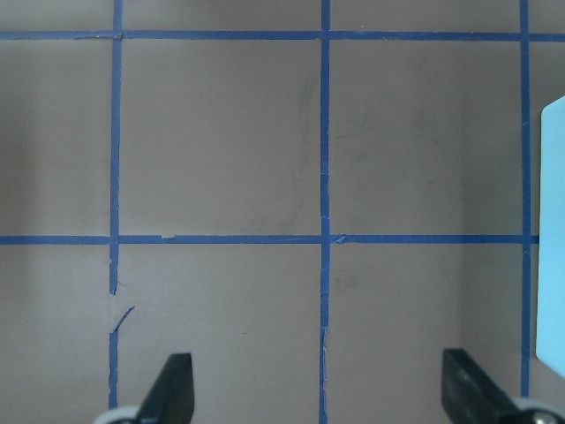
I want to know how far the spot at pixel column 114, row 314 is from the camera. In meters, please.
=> 0.476
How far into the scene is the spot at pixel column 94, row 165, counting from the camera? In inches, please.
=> 18.7
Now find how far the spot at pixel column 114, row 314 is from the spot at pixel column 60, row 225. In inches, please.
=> 4.8
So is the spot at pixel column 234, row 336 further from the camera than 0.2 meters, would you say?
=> Yes.
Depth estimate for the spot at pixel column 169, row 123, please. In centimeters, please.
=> 47.7
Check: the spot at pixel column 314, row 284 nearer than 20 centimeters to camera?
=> No.
